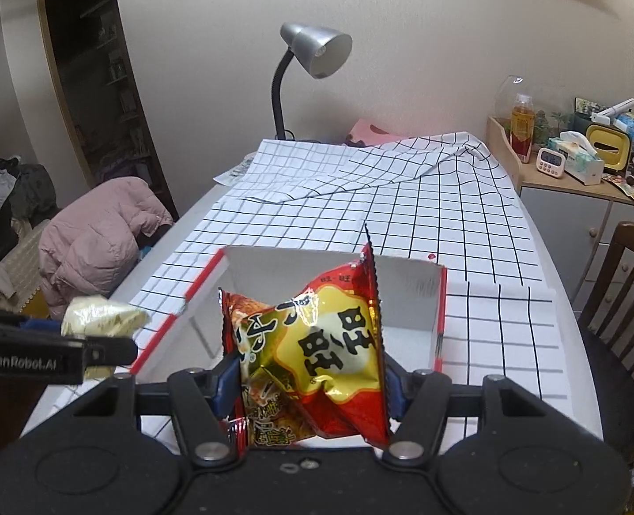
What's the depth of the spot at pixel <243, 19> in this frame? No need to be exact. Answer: 84 centimeters
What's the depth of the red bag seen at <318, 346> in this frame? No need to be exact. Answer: 12 centimeters
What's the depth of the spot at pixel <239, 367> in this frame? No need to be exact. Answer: 12 centimeters
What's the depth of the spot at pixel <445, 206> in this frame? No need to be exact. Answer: 64 centimeters
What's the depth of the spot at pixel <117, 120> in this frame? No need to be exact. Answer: 283 centimeters
